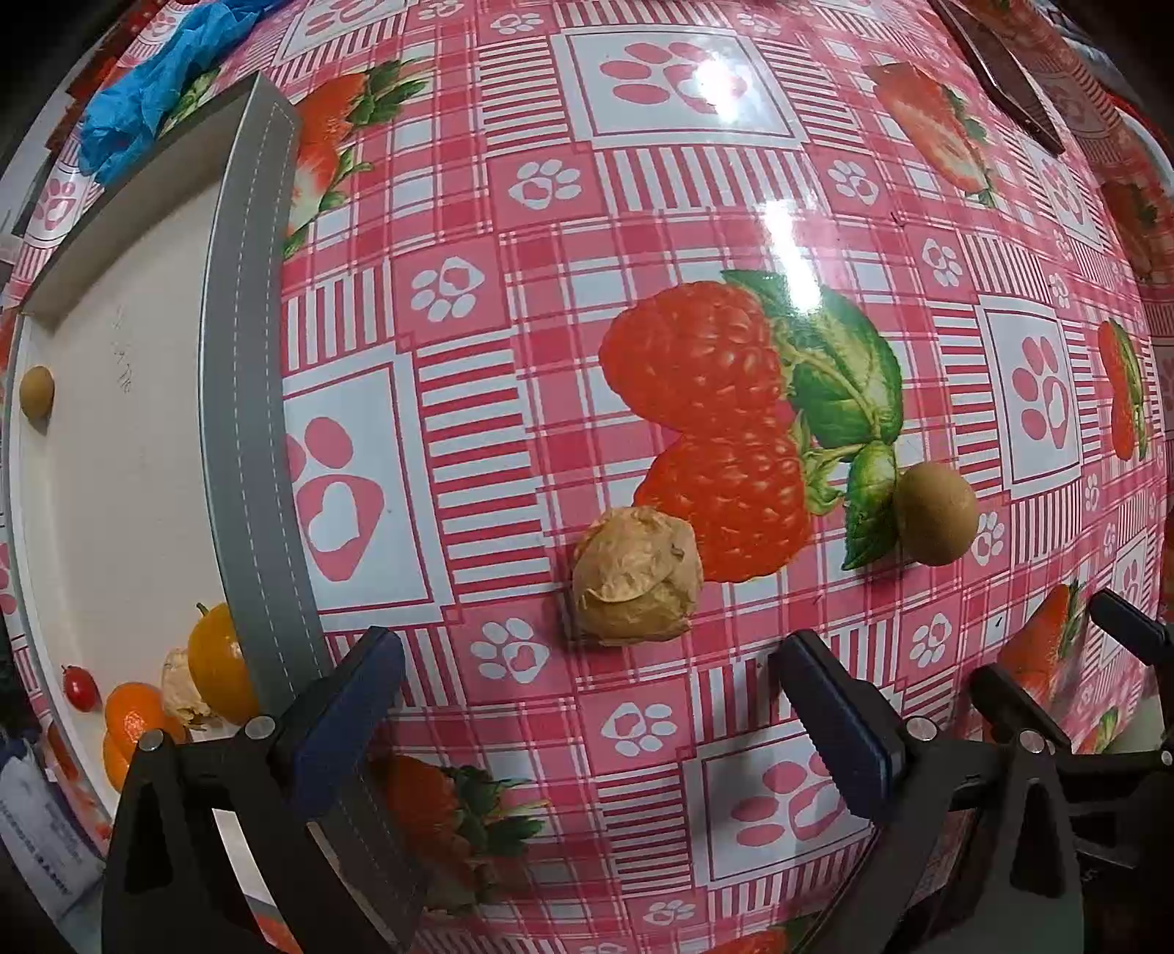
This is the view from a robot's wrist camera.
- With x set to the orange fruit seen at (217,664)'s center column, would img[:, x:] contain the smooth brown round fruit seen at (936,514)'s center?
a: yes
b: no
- a
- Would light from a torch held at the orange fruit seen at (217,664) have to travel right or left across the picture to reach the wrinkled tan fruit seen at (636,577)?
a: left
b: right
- b
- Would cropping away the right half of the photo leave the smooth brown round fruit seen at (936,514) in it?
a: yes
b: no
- b
